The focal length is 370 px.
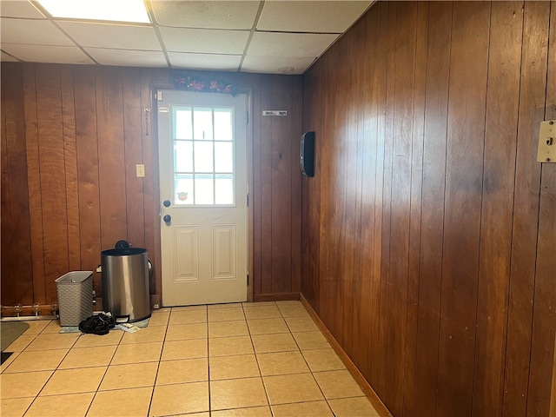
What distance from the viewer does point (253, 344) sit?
9.63 feet

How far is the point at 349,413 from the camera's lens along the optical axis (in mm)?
2102

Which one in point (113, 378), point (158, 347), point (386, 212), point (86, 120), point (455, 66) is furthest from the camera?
point (86, 120)

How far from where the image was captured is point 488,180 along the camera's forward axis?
1.25m

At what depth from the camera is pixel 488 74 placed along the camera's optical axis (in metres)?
1.25

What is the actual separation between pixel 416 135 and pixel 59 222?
3.24m

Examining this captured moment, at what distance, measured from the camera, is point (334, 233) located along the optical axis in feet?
9.26

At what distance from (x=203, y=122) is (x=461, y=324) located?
297 centimetres

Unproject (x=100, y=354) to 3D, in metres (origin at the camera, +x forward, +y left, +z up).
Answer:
(2.77, 1.32, -1.08)

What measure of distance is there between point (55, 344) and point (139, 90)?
7.54 feet

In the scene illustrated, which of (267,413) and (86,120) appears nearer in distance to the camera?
(267,413)

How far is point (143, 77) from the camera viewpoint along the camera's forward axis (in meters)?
3.50

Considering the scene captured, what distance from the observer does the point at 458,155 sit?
141 centimetres

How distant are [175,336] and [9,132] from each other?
2347mm

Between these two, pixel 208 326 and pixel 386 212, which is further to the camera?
pixel 208 326

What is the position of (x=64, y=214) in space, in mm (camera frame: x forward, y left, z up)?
(3473, 1993, -53)

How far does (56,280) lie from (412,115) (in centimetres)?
321

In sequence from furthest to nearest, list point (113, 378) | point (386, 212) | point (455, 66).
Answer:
point (113, 378)
point (386, 212)
point (455, 66)

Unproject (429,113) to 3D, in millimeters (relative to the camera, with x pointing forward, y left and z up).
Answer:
(1603, -654, 410)

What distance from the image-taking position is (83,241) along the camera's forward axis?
3521 mm

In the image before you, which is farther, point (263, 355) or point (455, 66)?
point (263, 355)

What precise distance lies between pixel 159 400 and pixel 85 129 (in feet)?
8.17

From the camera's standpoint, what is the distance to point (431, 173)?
1.59m
